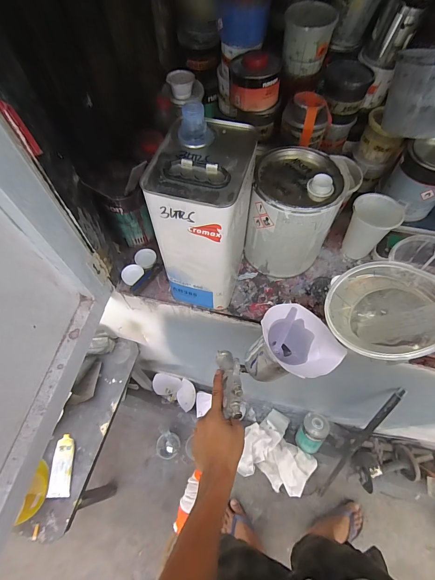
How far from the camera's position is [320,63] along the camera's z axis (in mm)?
579

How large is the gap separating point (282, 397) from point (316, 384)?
167 millimetres

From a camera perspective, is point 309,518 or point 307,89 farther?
point 309,518

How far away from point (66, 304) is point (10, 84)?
0.316 metres

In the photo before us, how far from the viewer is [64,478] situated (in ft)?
2.625

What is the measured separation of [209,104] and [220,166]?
0.507m

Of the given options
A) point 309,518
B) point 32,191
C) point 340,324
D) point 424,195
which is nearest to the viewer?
point 32,191

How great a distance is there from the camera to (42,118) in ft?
1.120

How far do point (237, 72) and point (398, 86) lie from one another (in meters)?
0.295

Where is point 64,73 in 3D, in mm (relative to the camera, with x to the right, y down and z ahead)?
(-227, -321, 443)

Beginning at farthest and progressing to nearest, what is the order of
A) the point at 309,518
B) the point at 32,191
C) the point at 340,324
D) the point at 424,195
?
the point at 309,518 → the point at 424,195 → the point at 340,324 → the point at 32,191

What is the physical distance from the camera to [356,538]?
3.765 feet

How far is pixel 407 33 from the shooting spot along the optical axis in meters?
0.556

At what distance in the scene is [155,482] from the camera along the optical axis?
4.034 feet

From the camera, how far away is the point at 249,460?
4.083 ft

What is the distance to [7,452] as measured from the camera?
43.6 centimetres

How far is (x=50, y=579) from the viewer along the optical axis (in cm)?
115.0

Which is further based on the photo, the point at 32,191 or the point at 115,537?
the point at 115,537

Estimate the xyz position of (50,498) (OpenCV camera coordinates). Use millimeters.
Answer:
(-445, 555, 793)

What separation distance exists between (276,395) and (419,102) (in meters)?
1.160

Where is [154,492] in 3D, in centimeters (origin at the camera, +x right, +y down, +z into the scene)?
(-25.8, 83.1, 122.3)

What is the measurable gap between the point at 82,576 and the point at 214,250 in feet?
4.824

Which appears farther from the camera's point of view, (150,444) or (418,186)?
(150,444)
